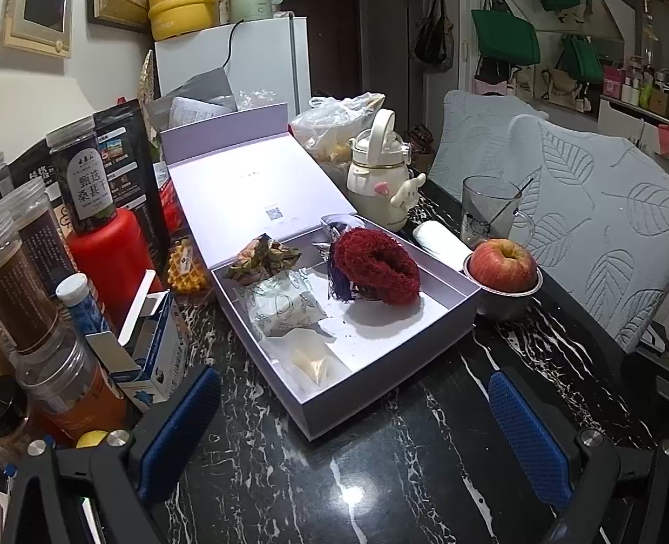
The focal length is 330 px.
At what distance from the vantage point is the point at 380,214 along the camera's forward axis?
0.489 metres

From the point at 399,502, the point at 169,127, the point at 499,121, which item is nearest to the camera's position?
the point at 399,502

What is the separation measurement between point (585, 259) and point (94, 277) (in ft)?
2.251

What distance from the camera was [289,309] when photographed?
332 millimetres

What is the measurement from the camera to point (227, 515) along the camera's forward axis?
20.1cm

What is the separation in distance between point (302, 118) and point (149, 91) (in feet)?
1.368

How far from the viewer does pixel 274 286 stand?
344mm

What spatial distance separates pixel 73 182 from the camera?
0.245m

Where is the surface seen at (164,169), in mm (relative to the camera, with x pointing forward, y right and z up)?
(610, -360, 214)

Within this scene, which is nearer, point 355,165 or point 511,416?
point 511,416

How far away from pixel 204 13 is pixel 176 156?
2.340 ft

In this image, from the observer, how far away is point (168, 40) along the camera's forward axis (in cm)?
77.0

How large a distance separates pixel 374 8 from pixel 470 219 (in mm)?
3680

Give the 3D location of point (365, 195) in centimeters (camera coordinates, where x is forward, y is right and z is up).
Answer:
(48.0, 4.6, 11.3)

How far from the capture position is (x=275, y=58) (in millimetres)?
907

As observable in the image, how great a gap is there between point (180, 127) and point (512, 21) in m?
1.987

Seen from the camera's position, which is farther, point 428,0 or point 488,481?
point 428,0

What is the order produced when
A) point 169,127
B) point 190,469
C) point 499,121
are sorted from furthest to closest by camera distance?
1. point 499,121
2. point 169,127
3. point 190,469

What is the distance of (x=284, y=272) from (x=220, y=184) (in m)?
0.197

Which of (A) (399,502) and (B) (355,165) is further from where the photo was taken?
(B) (355,165)

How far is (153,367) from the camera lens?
0.257 meters

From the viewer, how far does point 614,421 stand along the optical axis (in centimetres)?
21.8

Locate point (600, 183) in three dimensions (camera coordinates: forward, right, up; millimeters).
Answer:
(419, 453, 153)
